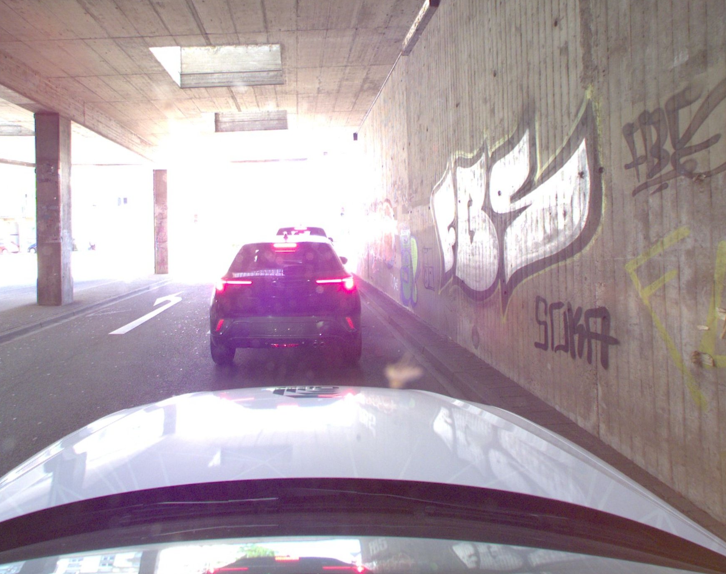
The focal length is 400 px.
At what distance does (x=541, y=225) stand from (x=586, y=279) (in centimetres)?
67

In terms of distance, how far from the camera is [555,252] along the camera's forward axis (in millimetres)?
3477

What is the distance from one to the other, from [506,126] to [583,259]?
160 centimetres

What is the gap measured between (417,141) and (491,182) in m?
2.73

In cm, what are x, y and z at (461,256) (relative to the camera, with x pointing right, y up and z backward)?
(119, 41, -537)

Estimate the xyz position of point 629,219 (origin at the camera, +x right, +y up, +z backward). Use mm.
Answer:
(1621, 440, -2771)

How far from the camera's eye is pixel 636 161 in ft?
8.71

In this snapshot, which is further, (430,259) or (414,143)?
(414,143)

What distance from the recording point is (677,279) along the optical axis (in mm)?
2496

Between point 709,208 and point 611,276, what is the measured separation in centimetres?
75

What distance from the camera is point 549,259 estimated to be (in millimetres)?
3555

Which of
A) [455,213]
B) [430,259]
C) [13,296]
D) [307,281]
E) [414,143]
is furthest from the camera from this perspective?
[13,296]

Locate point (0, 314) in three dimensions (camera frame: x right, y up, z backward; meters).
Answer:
(-6.71, -0.55, -6.62)

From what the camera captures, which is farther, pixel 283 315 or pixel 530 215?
pixel 283 315

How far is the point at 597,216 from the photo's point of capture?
300cm

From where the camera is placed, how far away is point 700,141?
225cm

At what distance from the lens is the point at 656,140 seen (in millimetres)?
2512

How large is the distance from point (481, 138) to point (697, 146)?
2464 mm

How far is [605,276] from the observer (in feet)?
9.86

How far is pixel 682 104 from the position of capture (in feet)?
7.59

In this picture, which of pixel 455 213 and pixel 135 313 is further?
pixel 135 313

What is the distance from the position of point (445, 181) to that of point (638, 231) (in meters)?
3.19

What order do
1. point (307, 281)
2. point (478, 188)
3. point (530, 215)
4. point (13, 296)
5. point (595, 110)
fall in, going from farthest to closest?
point (13, 296) → point (478, 188) → point (307, 281) → point (530, 215) → point (595, 110)
